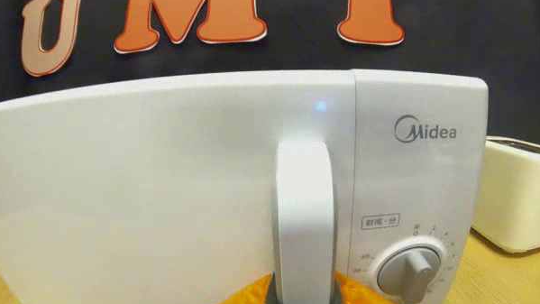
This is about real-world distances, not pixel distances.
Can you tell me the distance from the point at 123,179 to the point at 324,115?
10.2 centimetres

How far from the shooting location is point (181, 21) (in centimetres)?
57.3

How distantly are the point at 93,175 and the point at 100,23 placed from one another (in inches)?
26.72

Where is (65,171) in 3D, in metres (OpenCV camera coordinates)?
(-0.116, 0.012, 0.133)

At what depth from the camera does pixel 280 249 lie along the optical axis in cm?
10.4

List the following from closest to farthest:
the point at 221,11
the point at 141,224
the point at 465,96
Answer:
the point at 465,96, the point at 141,224, the point at 221,11

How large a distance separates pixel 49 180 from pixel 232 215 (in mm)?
116

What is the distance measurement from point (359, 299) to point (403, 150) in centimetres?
7.9

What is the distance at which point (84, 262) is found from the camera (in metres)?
0.147

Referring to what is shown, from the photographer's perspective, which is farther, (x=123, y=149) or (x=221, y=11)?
(x=221, y=11)

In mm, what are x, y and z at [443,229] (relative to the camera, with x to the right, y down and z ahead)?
(92, 48, 130)

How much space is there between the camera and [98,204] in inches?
5.33

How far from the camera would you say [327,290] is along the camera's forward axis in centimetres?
10.5

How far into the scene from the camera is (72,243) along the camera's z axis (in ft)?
0.472

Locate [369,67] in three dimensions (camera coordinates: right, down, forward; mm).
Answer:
(212, -209, 572)

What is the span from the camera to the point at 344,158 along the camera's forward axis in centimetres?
12.2

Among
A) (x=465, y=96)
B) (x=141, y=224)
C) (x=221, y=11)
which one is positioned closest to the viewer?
(x=465, y=96)

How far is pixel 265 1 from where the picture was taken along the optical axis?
55.6 centimetres

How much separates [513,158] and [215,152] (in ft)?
1.255

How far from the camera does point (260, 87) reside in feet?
0.385

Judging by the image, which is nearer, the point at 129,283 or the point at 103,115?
the point at 103,115

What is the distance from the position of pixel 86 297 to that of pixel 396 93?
25.1 centimetres

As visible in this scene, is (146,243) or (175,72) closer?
(146,243)
